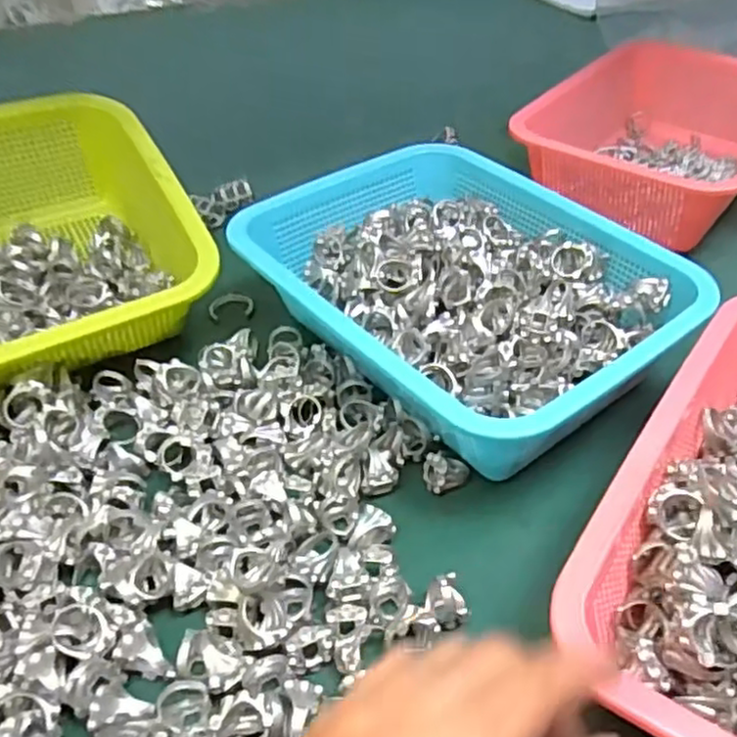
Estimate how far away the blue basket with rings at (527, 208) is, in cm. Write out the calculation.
Edges: (228, 226), (719, 303)
Real size ≈ 31.3 cm
Size in pixels = √((719 − 228)² + (303 − 226)²) = 497 px
Focal length ≈ 690 px
Depth = focal length × real size / size in pixels = 690 × 31.3 / 497 = 43.5 cm
